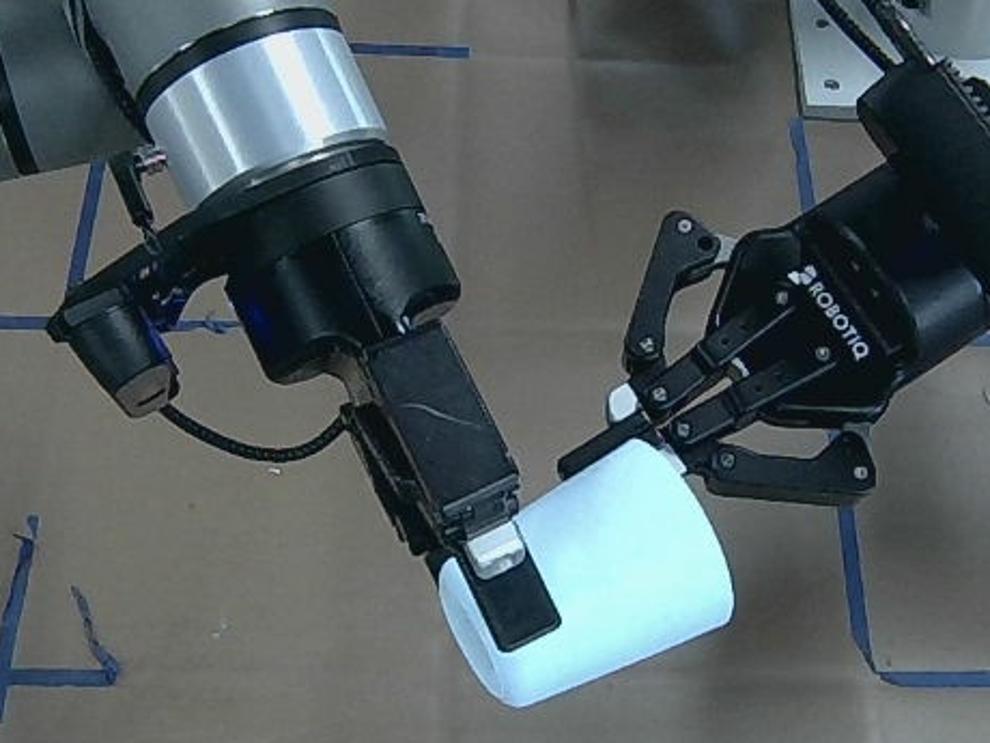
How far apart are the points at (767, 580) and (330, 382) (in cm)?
30.1
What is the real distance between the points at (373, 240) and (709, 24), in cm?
67.5
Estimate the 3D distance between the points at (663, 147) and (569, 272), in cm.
12.8
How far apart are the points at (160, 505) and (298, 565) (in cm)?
9.5
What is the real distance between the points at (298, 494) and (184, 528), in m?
0.070
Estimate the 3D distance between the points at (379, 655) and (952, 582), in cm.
34.3
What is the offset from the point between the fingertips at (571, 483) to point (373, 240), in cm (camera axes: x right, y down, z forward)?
-6.6, -8.2, -4.9
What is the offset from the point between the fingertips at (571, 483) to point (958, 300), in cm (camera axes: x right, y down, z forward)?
13.9, -6.6, -0.9
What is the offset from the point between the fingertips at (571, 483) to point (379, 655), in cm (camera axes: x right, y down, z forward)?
-10.9, 10.4, 31.2
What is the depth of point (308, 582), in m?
0.874
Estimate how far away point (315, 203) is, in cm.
49.3
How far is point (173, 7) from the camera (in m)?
0.495
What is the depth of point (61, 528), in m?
0.895
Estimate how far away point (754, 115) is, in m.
1.077
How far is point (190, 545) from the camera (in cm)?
89.1
